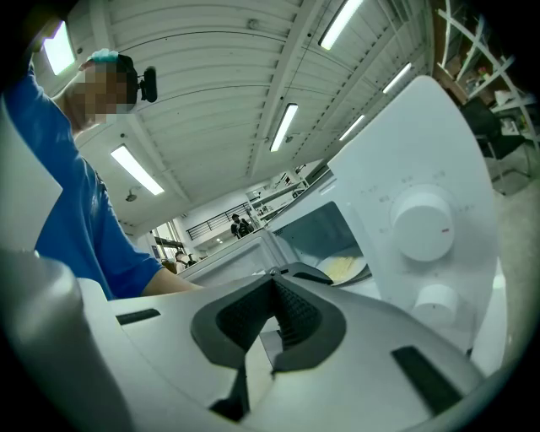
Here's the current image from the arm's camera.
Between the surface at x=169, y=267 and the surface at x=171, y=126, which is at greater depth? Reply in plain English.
I'd go with the surface at x=169, y=267.
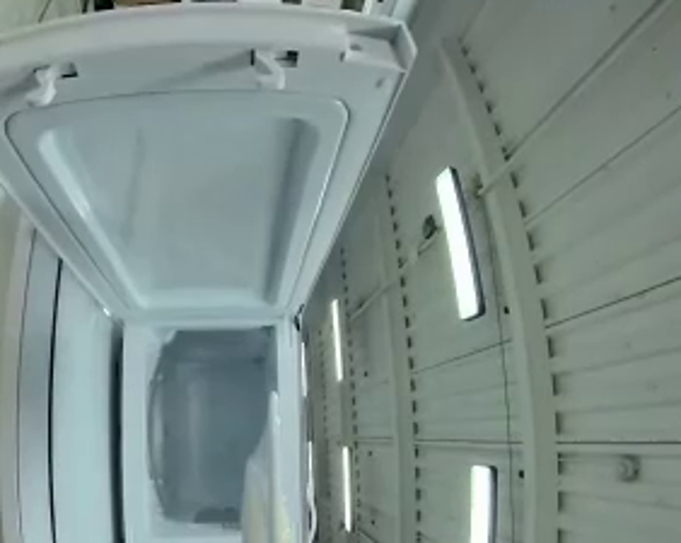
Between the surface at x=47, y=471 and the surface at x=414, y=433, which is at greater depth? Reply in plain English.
I'd go with the surface at x=414, y=433.
